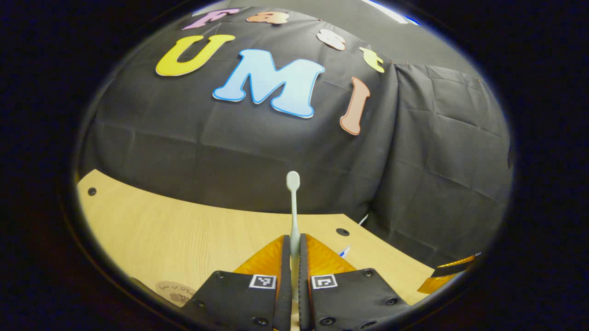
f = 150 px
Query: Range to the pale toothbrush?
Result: 6.5 inches
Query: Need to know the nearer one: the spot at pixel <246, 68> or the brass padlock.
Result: not in view
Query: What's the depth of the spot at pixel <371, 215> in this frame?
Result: 31.5 inches
